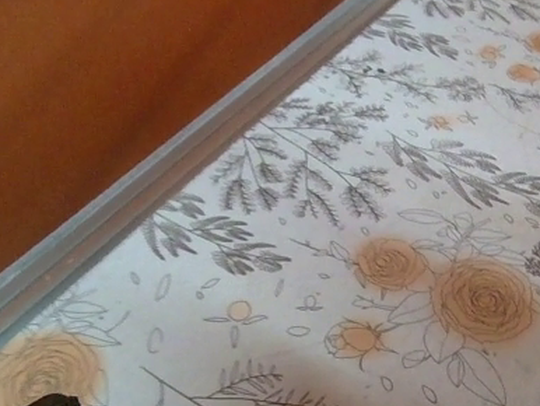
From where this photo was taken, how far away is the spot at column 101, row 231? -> 308 mm
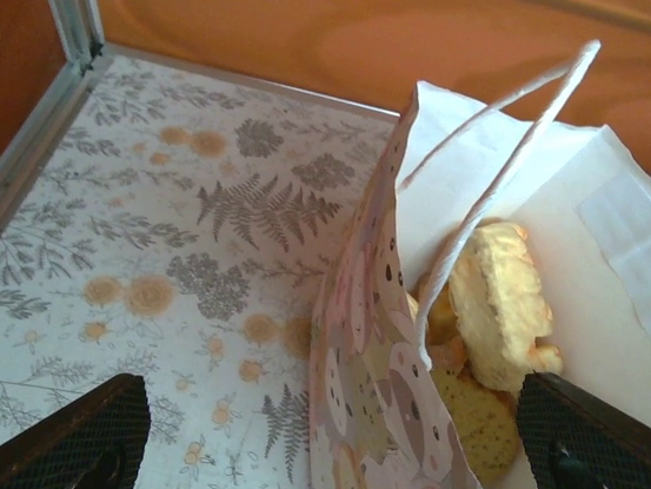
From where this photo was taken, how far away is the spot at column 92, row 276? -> 418 mm
